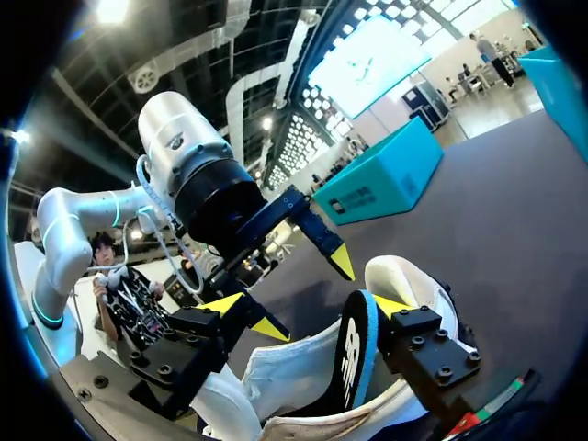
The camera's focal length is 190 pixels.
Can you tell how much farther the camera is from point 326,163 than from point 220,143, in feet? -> around 21.1ft
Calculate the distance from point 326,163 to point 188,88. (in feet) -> around 17.1ft
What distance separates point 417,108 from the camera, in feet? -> around 12.6ft
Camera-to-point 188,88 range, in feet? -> around 11.5ft
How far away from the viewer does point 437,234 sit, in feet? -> around 0.8ft
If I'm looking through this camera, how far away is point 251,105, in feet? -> around 17.7ft
